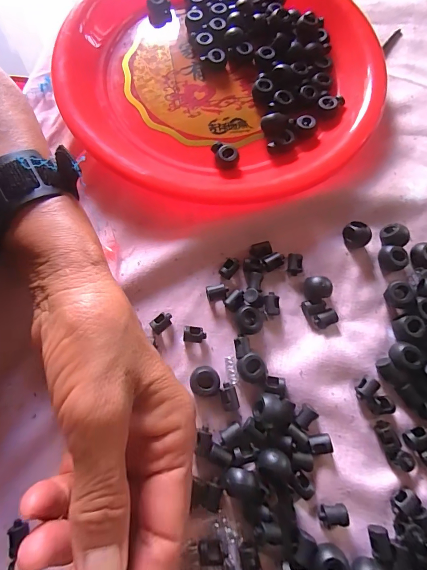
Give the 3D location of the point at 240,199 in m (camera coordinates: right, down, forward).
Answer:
(0.018, -0.061, 0.237)

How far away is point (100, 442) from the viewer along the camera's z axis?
147mm

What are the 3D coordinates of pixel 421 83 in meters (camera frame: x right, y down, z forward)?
(0.176, -0.174, 0.290)

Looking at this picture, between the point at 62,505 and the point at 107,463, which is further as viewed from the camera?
the point at 62,505

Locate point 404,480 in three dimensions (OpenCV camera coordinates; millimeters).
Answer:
(106, 105, 237)

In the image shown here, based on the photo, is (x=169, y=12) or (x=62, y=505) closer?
(x=62, y=505)

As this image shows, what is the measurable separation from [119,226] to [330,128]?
0.18 m

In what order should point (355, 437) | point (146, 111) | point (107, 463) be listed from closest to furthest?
point (107, 463), point (355, 437), point (146, 111)

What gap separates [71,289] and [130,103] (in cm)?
18.3

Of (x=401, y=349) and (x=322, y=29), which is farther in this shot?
(x=322, y=29)

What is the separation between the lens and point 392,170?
267mm

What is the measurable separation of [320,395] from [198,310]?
90 mm

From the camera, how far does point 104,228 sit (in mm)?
244

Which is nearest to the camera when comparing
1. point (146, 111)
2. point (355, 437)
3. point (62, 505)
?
point (62, 505)

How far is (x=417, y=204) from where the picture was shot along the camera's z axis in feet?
0.87

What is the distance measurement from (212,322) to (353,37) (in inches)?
10.39

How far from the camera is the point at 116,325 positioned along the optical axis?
0.16 m

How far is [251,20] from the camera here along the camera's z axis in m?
0.27

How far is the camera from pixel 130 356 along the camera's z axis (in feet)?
0.54

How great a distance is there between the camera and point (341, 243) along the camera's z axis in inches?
10.11

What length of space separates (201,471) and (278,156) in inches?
8.52

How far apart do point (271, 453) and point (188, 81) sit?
10.72 inches

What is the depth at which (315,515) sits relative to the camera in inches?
8.98
